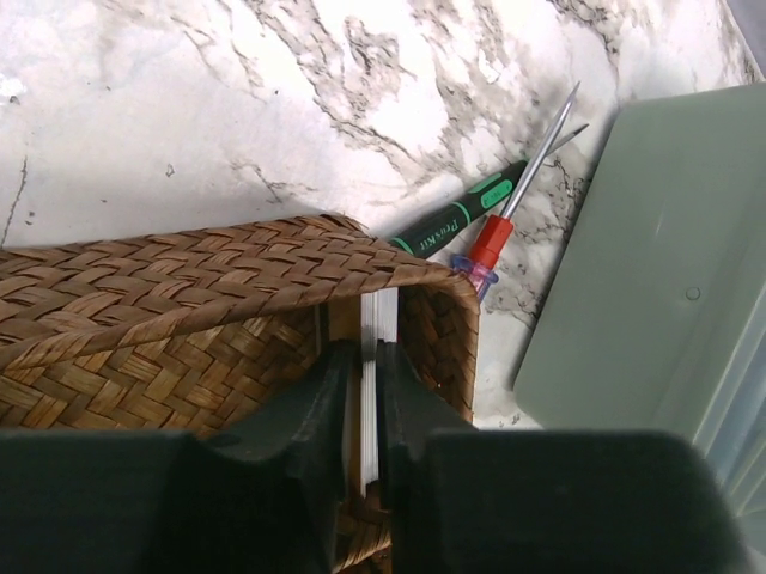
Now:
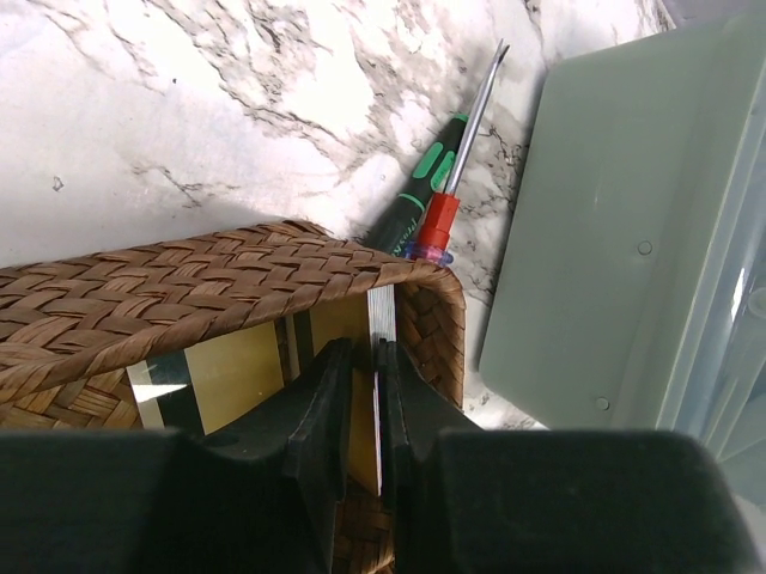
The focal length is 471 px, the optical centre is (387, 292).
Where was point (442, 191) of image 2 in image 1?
[498, 214]
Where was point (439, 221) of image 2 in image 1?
[490, 242]
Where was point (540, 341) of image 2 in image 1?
[577, 370]
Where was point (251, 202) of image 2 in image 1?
[325, 204]
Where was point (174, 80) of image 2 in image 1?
[276, 92]
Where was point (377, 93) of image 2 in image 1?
[451, 118]
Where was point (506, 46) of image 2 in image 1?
[581, 83]
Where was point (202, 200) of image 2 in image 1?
[284, 197]
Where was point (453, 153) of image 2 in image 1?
[513, 180]
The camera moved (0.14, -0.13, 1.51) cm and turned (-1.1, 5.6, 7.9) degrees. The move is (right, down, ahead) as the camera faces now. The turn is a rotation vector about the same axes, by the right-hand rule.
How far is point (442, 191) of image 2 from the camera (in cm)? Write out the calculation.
Same point in image 1: (498, 214)
Lens distortion: small
Corrected for the turn = (498, 214) rotated by (1.1, -5.6, -7.9) degrees = (439, 195)
Disparity in y = 195 − 191 = 4 px, too small to triangulate
Depth ≈ 22.1 cm
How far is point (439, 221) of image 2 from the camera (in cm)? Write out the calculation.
Same point in image 1: (490, 242)
Lens distortion: small
Corrected for the turn = (490, 242) rotated by (1.1, -5.6, -7.9) degrees = (435, 223)
Disparity in x = 435 − 439 = -4 px, too small to triangulate
Depth ≈ 21.6 cm
